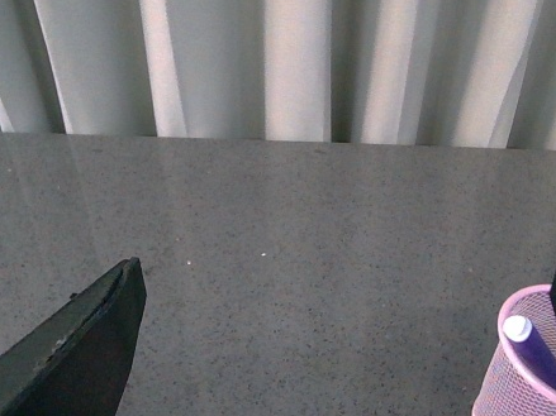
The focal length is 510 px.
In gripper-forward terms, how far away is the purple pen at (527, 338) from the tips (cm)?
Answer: The purple pen at (527, 338) is 10.7 cm ahead.
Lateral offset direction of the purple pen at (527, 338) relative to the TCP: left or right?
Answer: Right!
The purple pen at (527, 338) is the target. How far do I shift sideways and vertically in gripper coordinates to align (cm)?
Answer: Go 11.4 cm right and 14.0 cm down.
